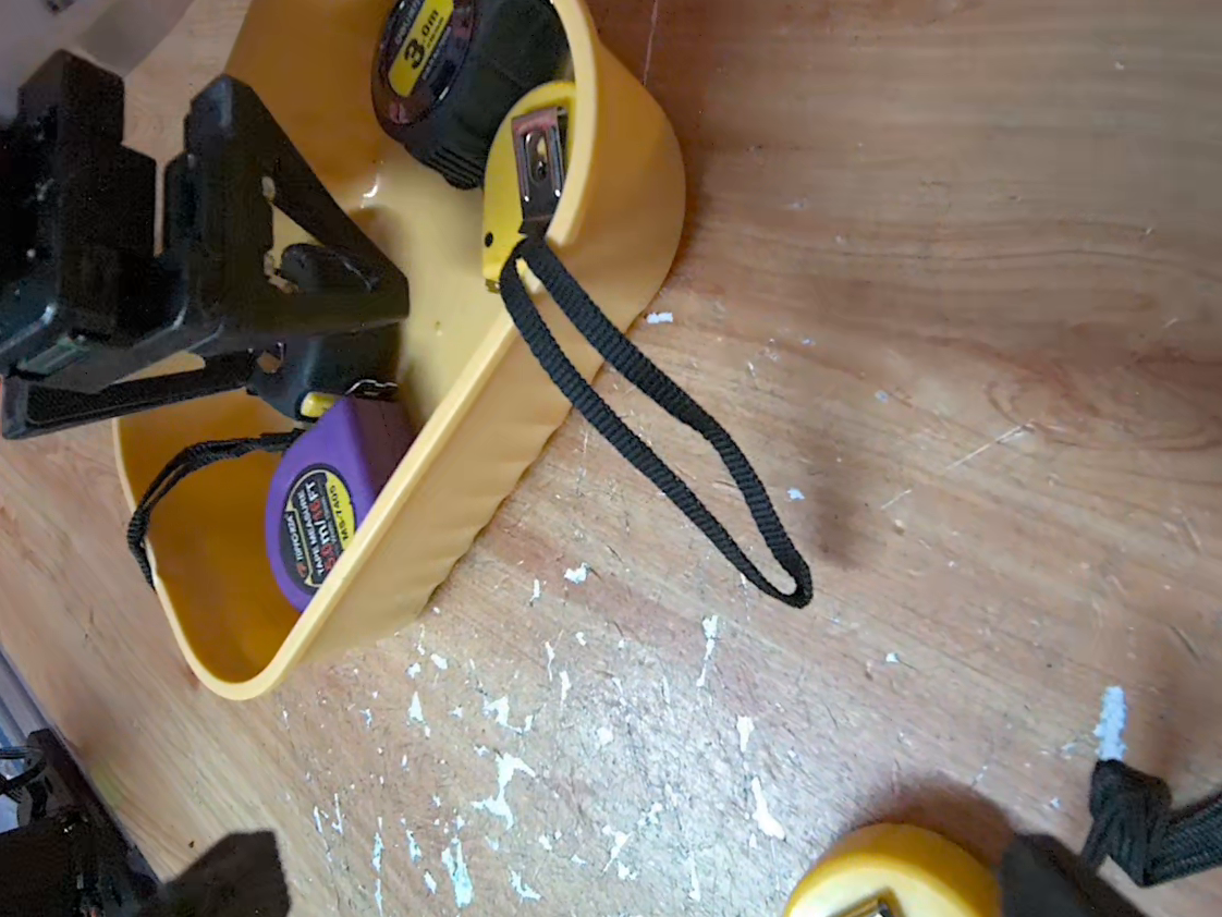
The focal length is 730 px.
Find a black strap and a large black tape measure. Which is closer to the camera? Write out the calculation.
Black strap: pixel (532, 249), depth ≈ 17.2 cm
Large black tape measure: pixel (473, 36), depth ≈ 22.7 cm
Compare the depths: 17.2 < 22.7
Closer to the camera: black strap
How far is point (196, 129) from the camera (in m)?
0.195
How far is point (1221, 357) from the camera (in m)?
0.154
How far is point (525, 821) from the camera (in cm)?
25.9
